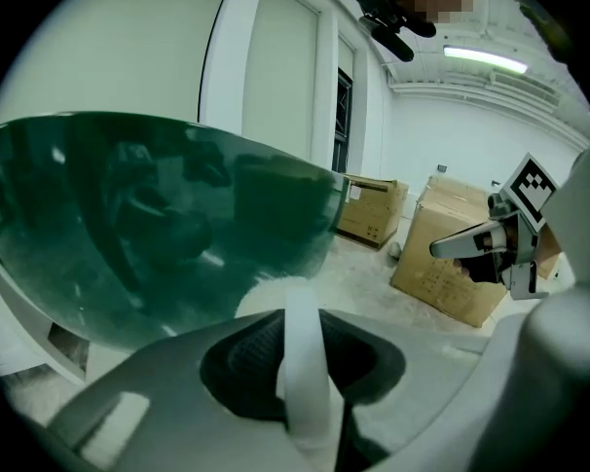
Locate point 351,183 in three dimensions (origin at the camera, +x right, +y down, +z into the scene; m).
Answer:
(0.428, -0.397, 1.030)

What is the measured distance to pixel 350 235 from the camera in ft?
3.885

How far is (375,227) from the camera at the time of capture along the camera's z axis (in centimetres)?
100.3

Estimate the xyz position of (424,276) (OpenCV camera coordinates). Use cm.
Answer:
(61.0, 19.3, 54.4)

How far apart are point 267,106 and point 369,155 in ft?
5.003

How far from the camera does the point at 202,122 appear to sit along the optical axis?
0.598m

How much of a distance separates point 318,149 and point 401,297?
1.309 m

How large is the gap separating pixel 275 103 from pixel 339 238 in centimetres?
119.3

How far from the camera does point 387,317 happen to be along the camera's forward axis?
514mm

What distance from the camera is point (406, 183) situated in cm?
224.2

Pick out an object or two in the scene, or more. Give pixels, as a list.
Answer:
- tub wall (160, 221)
- handle (305, 360)

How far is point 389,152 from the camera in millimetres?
2266

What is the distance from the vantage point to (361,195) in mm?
1002

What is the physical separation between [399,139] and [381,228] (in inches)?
95.51

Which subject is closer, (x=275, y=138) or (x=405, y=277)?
(x=405, y=277)

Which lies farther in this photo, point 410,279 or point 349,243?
point 349,243

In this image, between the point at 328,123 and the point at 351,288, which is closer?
the point at 351,288

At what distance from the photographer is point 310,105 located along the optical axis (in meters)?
1.077
